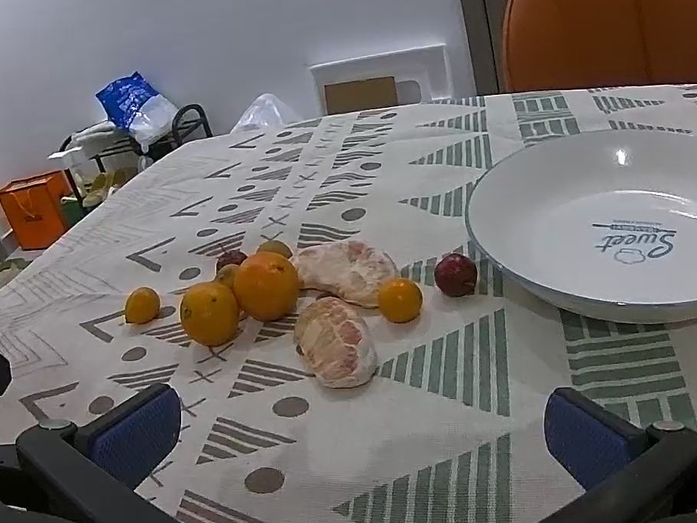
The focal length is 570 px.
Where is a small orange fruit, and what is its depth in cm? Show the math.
Location: (209, 305)
Edge pixels: (209, 282), (209, 345)
Apparent span = 345 - 282 = 63 px
Actual span ~ 3.9 cm
Depth = focal length * actual span / apparent span = 570 * 3.9 / 63 = 35.3 cm
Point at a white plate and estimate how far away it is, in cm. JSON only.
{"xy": [620, 226], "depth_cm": 34.7}
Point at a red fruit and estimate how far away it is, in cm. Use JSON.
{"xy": [455, 274], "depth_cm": 32.7}
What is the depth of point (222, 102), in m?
2.057
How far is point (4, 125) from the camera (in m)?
2.359
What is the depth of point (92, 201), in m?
2.175
